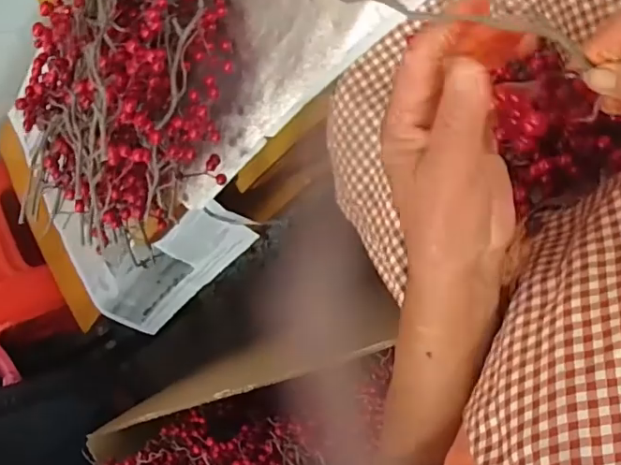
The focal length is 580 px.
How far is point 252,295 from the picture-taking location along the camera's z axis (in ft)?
4.31

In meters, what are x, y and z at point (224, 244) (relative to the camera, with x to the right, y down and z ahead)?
(-0.130, 0.019, 0.856)

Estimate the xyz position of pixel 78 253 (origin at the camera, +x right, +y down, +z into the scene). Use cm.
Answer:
(-44.0, 4.9, 100.7)

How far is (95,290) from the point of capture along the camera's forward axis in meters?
1.03

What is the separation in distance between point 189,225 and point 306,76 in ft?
1.36

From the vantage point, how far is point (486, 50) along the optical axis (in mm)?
279

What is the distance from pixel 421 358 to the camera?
318 millimetres

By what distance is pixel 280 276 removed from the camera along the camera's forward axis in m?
1.26

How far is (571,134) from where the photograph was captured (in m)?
0.35

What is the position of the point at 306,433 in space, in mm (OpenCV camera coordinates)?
(-18, 229, 646)

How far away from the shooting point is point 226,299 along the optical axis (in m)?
1.38

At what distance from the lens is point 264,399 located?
0.91 meters

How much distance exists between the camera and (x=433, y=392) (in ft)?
1.05
